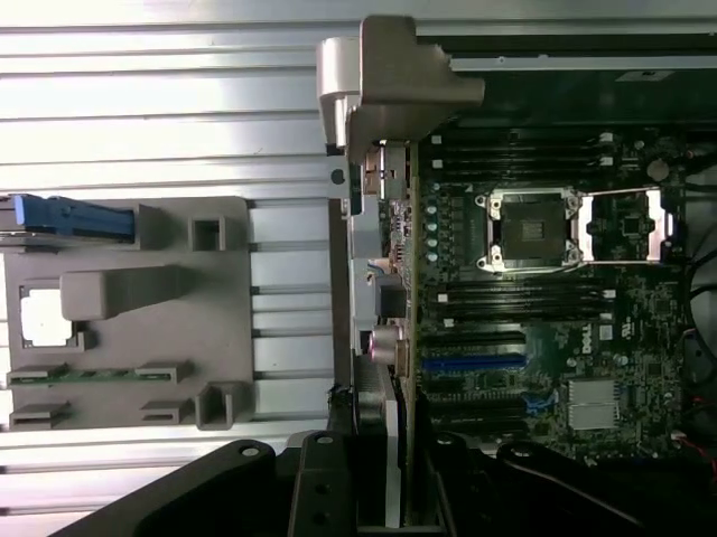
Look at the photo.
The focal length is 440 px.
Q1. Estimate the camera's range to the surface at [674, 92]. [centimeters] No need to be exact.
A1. About 30 cm from the camera.

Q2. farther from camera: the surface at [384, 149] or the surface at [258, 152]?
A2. That's the surface at [258, 152].

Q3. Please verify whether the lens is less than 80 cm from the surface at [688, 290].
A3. Yes

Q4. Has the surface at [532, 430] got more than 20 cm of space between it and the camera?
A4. Yes

